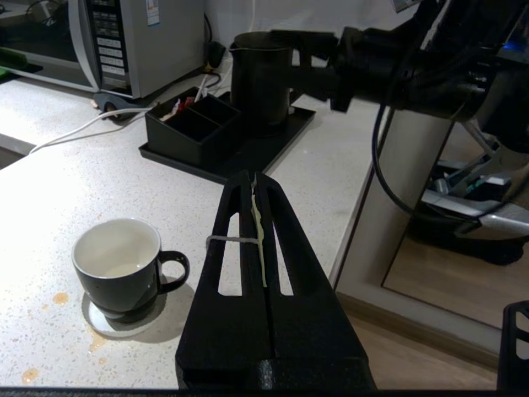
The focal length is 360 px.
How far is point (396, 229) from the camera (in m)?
1.106
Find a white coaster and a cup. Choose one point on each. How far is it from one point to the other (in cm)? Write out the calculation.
White coaster: at (111, 328), depth ~ 40.8 cm
Cup: at (118, 257), depth ~ 40.4 cm
Difference across the image ~ 8.3 cm
Depth difference = 40.8 - 40.4 = 0.4 cm
Straight-line distance = sqrt(difference across the image**2 + depth difference**2) = sqrt(8.3**2 + 0.4**2) = 8.3 cm
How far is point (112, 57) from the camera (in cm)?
78.9
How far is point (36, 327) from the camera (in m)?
0.406
